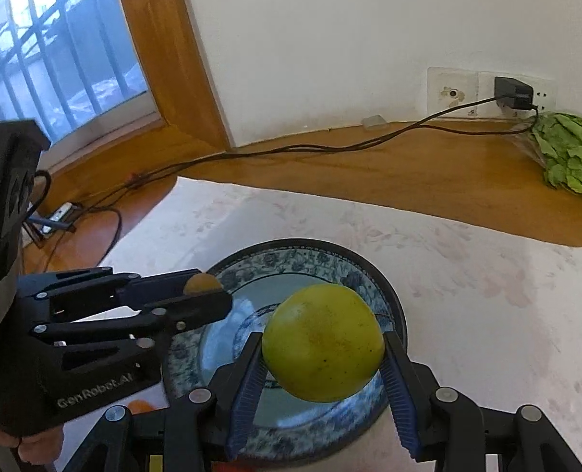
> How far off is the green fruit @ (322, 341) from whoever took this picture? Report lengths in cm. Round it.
Depth: 9cm.
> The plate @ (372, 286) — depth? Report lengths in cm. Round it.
Looks like 20cm.
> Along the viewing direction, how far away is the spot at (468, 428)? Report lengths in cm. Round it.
Somewhere near 5cm.
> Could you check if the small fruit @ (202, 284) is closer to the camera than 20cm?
yes
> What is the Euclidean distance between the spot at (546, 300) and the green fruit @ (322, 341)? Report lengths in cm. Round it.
It comes to 20cm.
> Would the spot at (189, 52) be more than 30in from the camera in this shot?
no
